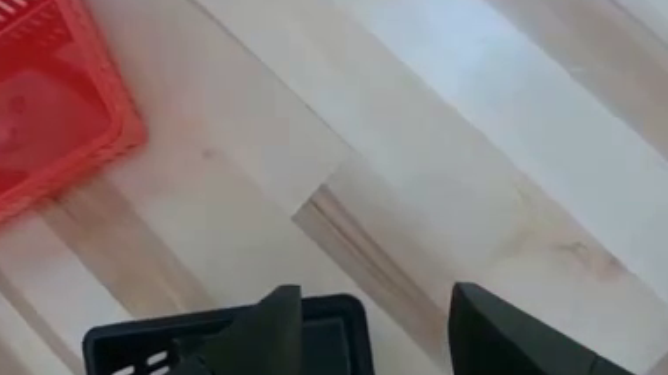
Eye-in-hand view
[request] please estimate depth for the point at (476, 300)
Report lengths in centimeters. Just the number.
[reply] 9.6
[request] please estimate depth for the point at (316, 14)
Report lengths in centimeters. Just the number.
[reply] 26.7
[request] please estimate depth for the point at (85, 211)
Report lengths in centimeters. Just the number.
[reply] 27.9
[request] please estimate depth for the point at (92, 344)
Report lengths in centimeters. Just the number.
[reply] 21.7
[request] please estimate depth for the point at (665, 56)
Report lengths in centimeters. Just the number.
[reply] 24.4
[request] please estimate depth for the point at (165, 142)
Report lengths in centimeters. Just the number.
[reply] 27.5
